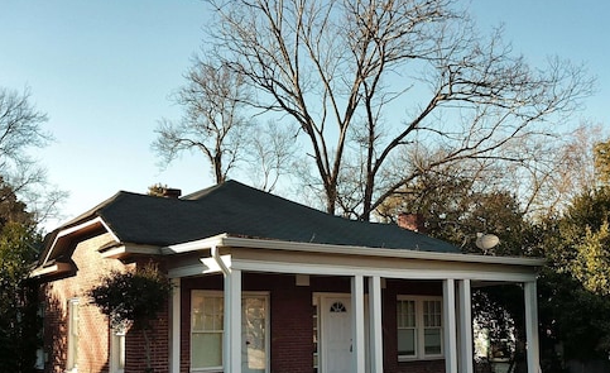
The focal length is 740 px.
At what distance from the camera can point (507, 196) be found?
3419 centimetres

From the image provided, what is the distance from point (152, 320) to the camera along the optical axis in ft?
46.0

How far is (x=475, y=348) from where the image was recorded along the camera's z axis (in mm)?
22806

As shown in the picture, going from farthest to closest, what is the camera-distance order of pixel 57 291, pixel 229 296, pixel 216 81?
pixel 216 81, pixel 57 291, pixel 229 296

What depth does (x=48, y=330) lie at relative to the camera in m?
18.5

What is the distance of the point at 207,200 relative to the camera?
1864 cm

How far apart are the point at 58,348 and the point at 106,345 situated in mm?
3091

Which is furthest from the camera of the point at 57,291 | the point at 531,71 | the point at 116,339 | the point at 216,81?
the point at 216,81

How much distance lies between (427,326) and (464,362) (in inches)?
147

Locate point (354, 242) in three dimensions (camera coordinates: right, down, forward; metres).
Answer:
(1.21, 1.36, 18.10)

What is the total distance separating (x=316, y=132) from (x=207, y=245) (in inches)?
867

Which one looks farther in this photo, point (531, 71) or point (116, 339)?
point (531, 71)

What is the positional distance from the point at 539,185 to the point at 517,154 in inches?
150

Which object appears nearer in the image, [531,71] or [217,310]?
[217,310]

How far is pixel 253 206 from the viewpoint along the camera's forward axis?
19148 mm

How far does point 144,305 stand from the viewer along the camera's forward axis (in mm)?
13207

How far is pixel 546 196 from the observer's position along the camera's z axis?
37326 mm

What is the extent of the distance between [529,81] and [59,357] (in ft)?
71.0

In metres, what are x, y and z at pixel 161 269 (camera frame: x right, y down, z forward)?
(-2.80, 1.63, 14.44)

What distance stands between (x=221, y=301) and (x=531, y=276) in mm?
7655

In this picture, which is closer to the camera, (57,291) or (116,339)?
(116,339)

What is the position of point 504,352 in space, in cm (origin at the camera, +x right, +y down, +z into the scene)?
(587, 487, 2156)

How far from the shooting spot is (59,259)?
17.4 m
